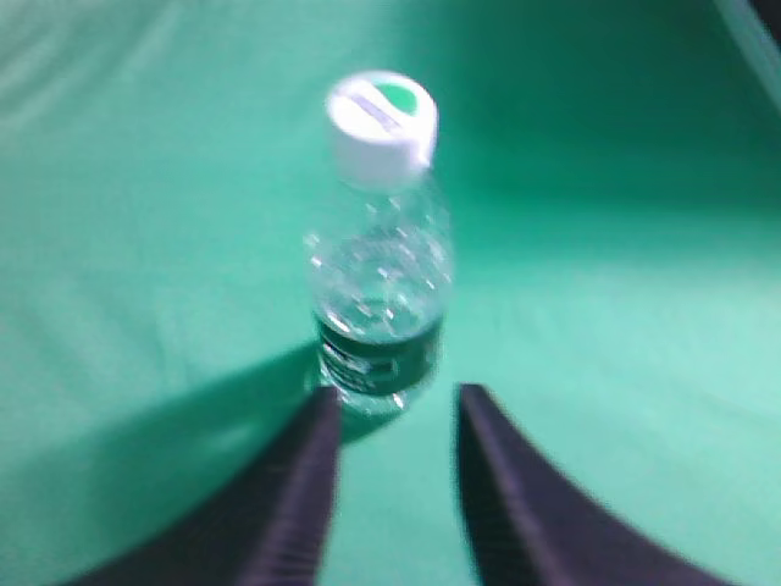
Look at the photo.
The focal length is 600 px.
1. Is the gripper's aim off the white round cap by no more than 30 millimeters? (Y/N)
N
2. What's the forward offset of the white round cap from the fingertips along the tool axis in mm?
82
